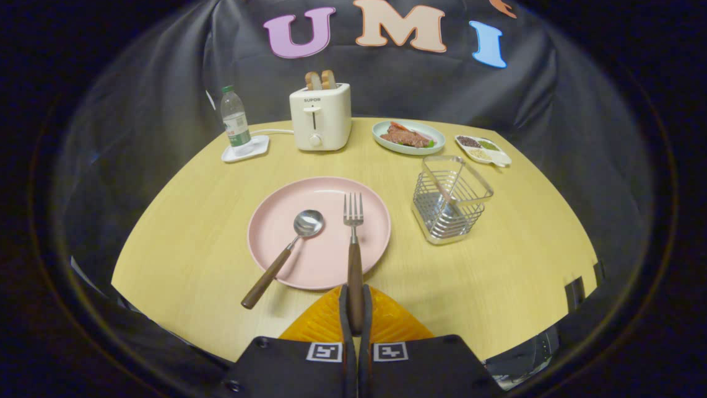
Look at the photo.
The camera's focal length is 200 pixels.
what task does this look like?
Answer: placing or picking up cutlery
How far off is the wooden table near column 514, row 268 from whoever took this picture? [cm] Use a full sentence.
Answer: The scene depth at the wooden table near column 514, row 268 is 22.8 centimeters.
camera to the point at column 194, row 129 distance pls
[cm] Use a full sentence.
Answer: From where the picture was taken, the point at column 194, row 129 is about 66.3 centimeters away.
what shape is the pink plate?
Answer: round
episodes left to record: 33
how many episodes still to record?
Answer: 33 episodes
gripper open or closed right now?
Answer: It's closed, with the fingers together around the fork's handle.
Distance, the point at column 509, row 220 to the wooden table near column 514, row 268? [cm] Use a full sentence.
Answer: In the real scene, the point at column 509, row 220 and the wooden table near column 514, row 268 are separated by 12.1 centimeters, point to point.
